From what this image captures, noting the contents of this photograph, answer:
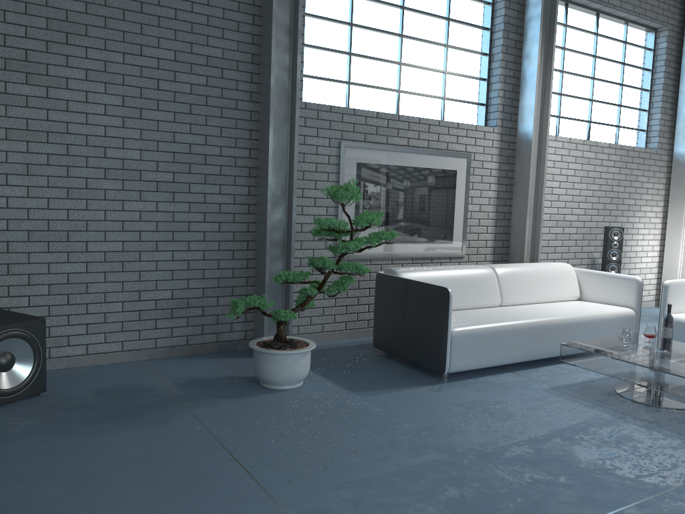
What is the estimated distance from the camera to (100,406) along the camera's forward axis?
3.37m

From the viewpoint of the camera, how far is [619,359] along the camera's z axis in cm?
371

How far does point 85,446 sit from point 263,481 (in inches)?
36.7

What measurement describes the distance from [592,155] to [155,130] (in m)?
4.90

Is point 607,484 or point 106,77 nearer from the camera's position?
point 607,484

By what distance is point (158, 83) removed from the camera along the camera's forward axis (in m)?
4.20

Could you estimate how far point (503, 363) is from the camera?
435 centimetres

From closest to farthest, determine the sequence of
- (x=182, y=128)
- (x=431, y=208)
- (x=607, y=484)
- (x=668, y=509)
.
(x=668, y=509)
(x=607, y=484)
(x=182, y=128)
(x=431, y=208)

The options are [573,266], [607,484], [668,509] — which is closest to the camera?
[668,509]

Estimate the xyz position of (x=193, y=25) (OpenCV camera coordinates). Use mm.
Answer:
(-1077, -1672, 4292)

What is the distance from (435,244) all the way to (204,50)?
2706mm

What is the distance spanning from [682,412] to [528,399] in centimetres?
92

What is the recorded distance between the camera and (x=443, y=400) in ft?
12.2

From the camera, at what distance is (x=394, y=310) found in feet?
14.8

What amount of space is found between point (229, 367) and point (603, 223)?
492 centimetres

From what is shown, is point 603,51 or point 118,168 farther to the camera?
point 603,51

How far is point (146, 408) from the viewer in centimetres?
337

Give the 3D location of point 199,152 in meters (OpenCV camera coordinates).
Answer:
(-1.07, -0.78, 4.40)

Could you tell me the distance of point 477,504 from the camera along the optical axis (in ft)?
8.00

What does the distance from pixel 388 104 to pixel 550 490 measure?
3.81 meters

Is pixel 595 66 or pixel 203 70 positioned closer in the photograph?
pixel 203 70

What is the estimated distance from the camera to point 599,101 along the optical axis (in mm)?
7018

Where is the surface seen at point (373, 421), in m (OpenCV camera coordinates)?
(0.17, 0.92, 3.30)
